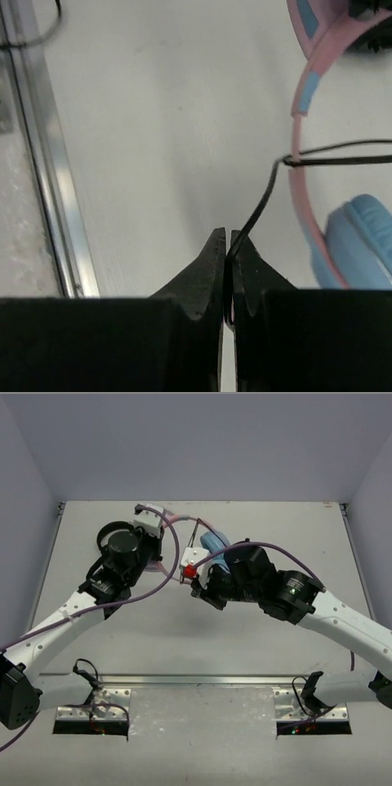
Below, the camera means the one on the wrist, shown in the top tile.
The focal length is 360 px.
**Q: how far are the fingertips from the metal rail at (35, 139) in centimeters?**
35.9 centimeters

